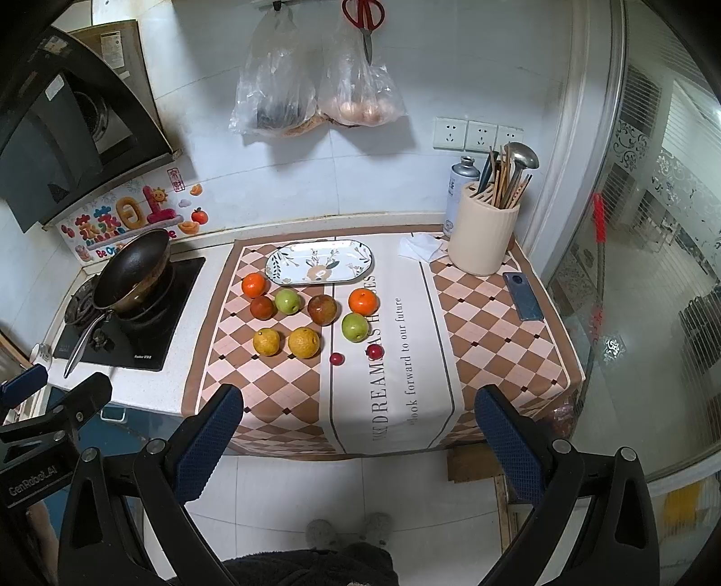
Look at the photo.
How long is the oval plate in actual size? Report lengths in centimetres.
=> 28.3 centimeters
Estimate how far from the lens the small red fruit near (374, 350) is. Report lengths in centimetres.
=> 54.5 centimeters
